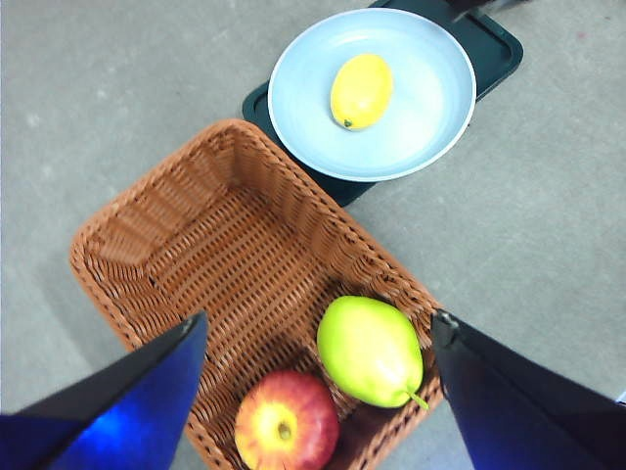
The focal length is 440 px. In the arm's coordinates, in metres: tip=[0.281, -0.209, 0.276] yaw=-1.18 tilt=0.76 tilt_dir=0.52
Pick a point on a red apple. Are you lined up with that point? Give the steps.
Red apple: at (286, 423)
Where the gripper would land if it went straight down: (360, 388)
Error right in the image ~ -0.049 m
Error up in the image ~ -0.026 m
Image right, in the arm's axes = (cos(yaw), sin(yaw)) = (cos(-1.18), sin(-1.18)) = (0.381, -0.925)
Image up, in the arm's axes = (-sin(yaw), cos(yaw)) = (0.925, 0.381)
Move = error right * image right + error up * image up = -0.049 * (0.381, -0.925) + (-0.026) * (0.925, 0.381) = (-0.043, 0.035) m
Target = tip + move = (0.281, -0.209) + (-0.043, 0.035) = (0.238, -0.174) m
Length of the move = sqrt((-0.043)**2 + 0.035**2) = 0.055 m
Lined up (within 0.02 m)? 0.055 >= 0.02, so no
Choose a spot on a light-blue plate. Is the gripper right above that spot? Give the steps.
Light-blue plate: at (424, 119)
Where the gripper would land if it went straight down: (360, 388)
Error right in the image ~ 0.076 m
Error up in the image ~ 0.255 m
Image right, in the arm's axes = (cos(yaw), sin(yaw)) = (cos(-1.18), sin(-1.18)) = (0.381, -0.925)
Image up, in the arm's axes = (-sin(yaw), cos(yaw)) = (0.925, 0.381)
Move = error right * image right + error up * image up = 0.076 * (0.381, -0.925) + 0.255 * (0.925, 0.381) = (0.265, 0.027) m
Target = tip + move = (0.281, -0.209) + (0.265, 0.027) = (0.546, -0.182) m
Length of the move = sqrt(0.265**2 + 0.027**2) = 0.266 m
Lined up (within 0.02 m)? 0.266 >= 0.02, so no
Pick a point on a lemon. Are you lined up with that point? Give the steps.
Lemon: at (362, 88)
Where the gripper would land if it went straight down: (360, 388)
Error right in the image ~ 0.015 m
Error up in the image ~ 0.267 m
Image right, in the arm's axes = (cos(yaw), sin(yaw)) = (cos(-1.18), sin(-1.18)) = (0.381, -0.925)
Image up, in the arm's axes = (-sin(yaw), cos(yaw)) = (0.925, 0.381)
Move = error right * image right + error up * image up = 0.015 * (0.381, -0.925) + 0.267 * (0.925, 0.381) = (0.253, 0.088) m
Target = tip + move = (0.281, -0.209) + (0.253, 0.088) = (0.534, -0.121) m
Length of the move = sqrt(0.253**2 + 0.088**2) = 0.268 m
Lined up (within 0.02 m)? 0.268 >= 0.02, so no
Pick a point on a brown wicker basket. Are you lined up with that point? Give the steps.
Brown wicker basket: at (227, 232)
Where the gripper would land if it went straight down: (360, 388)
Error right in the image ~ -0.120 m
Error up in the image ~ 0.141 m
Image right, in the arm's axes = (cos(yaw), sin(yaw)) = (cos(-1.18), sin(-1.18)) = (0.381, -0.925)
Image up, in the arm's axes = (-sin(yaw), cos(yaw)) = (0.925, 0.381)
Move = error right * image right + error up * image up = -0.120 * (0.381, -0.925) + 0.141 * (0.925, 0.381) = (0.085, 0.165) m
Target = tip + move = (0.281, -0.209) + (0.085, 0.165) = (0.366, -0.044) m
Length of the move = sqrt(0.085**2 + 0.165**2) = 0.186 m
Lined up (within 0.02 m)? 0.186 >= 0.02, so no
